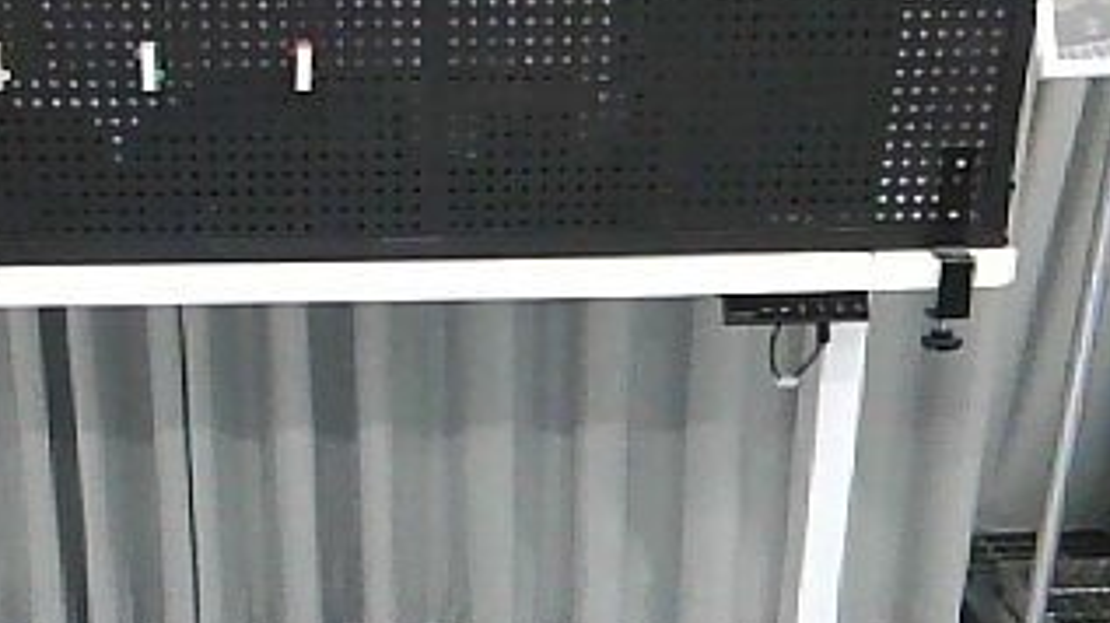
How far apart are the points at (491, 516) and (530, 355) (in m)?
0.223
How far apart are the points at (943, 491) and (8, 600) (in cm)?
129.6
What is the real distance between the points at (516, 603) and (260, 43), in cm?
116.4
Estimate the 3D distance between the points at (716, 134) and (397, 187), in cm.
27.4
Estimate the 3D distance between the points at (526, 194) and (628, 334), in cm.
79.3
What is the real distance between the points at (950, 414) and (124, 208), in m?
1.272
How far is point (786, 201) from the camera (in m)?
1.491
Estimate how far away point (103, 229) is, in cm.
149.3
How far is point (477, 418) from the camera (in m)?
2.308
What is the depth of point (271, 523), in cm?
241.5
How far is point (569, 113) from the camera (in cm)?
145.2
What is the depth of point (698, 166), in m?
1.468
